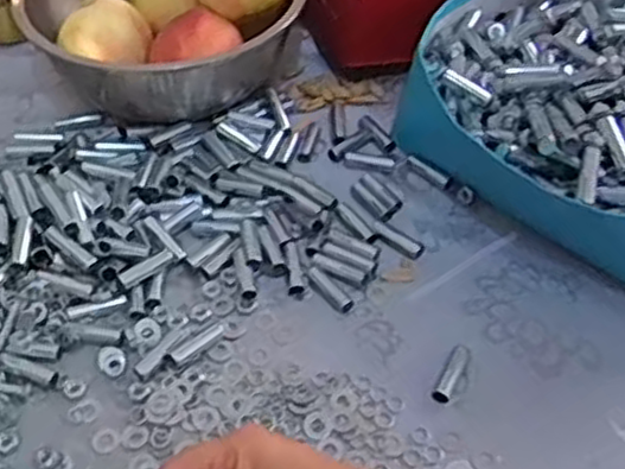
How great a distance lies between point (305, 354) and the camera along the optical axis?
1.757 feet

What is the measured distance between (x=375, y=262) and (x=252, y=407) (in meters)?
0.139

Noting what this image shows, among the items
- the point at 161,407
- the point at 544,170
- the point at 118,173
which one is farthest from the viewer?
the point at 118,173

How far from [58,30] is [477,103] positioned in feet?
1.126

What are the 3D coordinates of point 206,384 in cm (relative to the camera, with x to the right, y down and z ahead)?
(-6.6, 9.3, 51.9)

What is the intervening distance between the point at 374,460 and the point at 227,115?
30.7 centimetres

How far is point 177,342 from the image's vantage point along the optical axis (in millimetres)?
537

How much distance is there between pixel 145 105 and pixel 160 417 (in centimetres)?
26.8

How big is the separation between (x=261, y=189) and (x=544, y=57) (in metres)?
0.231

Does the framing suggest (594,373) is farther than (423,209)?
No

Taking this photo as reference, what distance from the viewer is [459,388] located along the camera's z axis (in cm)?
51.7

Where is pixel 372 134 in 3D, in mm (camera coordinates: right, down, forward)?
(49, -81, 678)

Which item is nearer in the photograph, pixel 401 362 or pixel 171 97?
pixel 401 362

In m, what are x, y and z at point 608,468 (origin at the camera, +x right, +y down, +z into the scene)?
(0.171, 0.134, 0.489)

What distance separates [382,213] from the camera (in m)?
0.617

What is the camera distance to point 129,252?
0.570 meters

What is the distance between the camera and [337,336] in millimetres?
546

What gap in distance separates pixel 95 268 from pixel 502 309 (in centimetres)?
27.4

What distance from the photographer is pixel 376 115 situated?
69.7 cm

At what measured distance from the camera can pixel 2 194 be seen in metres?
0.574

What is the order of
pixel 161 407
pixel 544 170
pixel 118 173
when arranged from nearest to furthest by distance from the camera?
1. pixel 161 407
2. pixel 544 170
3. pixel 118 173

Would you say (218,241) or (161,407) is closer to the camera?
(161,407)

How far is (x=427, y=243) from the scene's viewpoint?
1.971 ft
